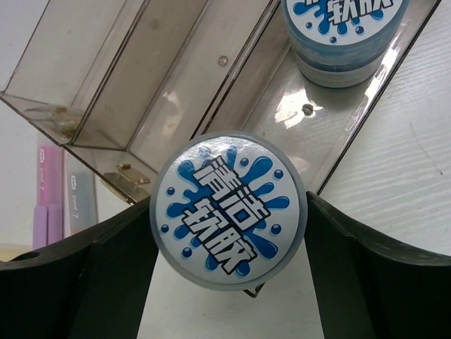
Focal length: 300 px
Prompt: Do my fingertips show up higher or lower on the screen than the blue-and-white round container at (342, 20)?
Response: lower

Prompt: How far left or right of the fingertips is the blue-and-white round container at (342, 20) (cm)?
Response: right 6 centimeters

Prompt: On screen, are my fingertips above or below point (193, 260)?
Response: above

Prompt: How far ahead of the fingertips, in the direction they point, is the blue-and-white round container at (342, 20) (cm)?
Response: 7 centimeters

